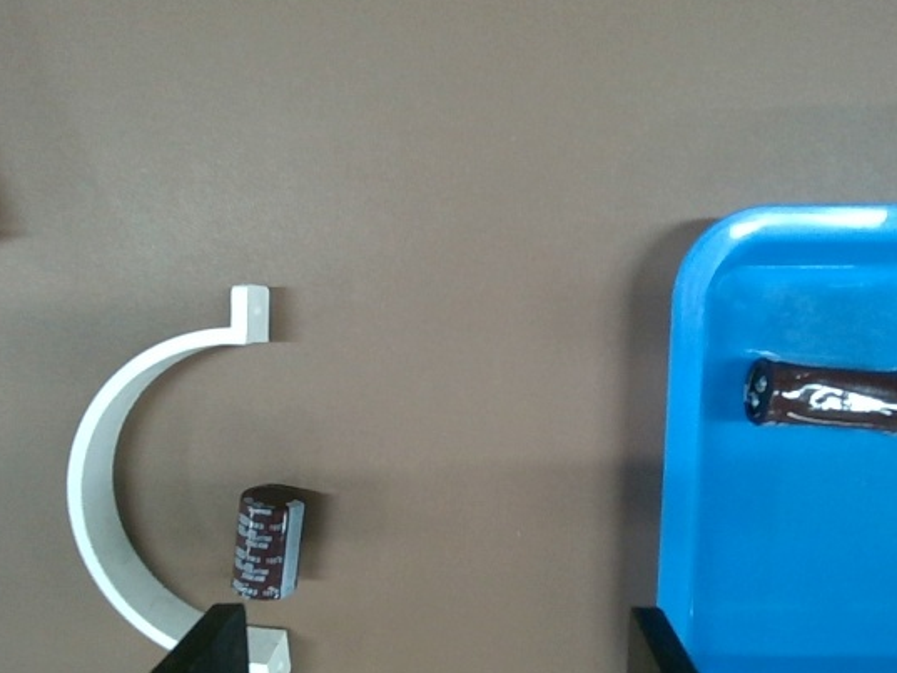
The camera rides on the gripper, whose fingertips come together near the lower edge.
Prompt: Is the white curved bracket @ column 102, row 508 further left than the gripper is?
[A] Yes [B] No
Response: A

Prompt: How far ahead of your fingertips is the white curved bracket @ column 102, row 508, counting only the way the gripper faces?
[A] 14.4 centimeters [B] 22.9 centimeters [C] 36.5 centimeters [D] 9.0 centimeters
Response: A

